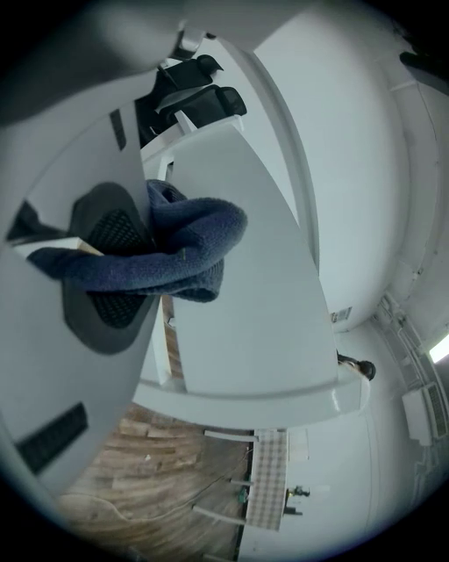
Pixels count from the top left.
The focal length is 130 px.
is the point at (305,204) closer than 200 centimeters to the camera Yes
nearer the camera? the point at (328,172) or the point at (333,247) The point at (328,172)
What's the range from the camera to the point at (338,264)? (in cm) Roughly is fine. 131 centimeters
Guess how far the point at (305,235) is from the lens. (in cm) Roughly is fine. 130 centimeters
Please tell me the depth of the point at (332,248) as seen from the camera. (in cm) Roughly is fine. 120 centimeters
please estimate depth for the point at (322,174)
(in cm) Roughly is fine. 81 centimeters
